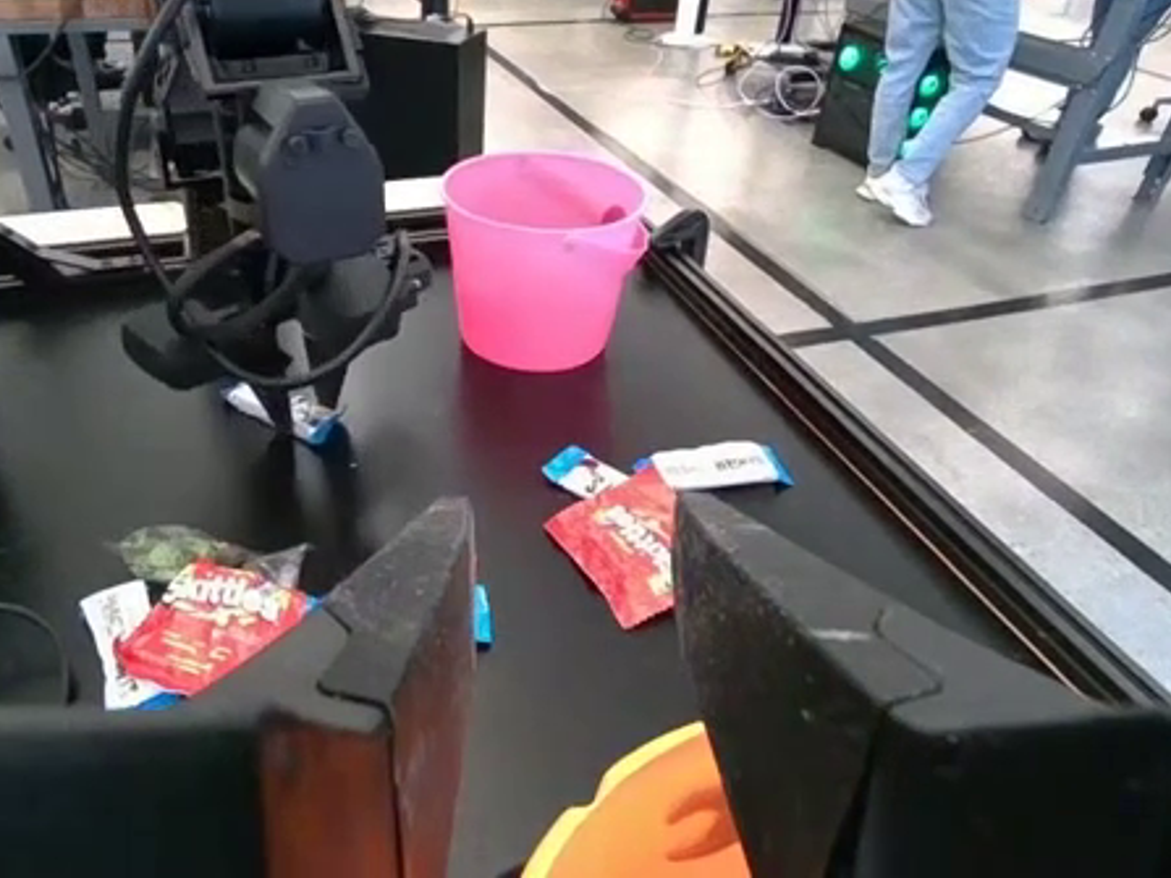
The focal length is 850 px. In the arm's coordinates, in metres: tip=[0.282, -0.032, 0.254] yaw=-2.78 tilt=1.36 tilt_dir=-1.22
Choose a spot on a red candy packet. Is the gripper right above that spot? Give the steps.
Red candy packet: at (223, 614)
Where the gripper would land: below the picture
Offset right in the picture ≈ -0.127 m
Offset up in the picture ≈ 0.191 m
Picture right, in the arm's axes = (cos(yaw), sin(yaw)) = (cos(-2.78), sin(-2.78)) = (-0.935, -0.354)
Picture up, in the arm's axes = (-sin(yaw), cos(yaw)) = (0.354, -0.935)
Move = offset right · picture right + offset up · picture up = -0.127 · (-0.935, -0.354) + 0.191 · (0.354, -0.935) = (0.186, -0.134) m
New position = tip + move = (0.282, -0.032) + (0.186, -0.134) = (0.468, -0.166) m
Distance to move = √(0.186² + (-0.134)²) = 0.229 m
Lined up (within 0.02 m)? 0.229 ≥ 0.02, so no
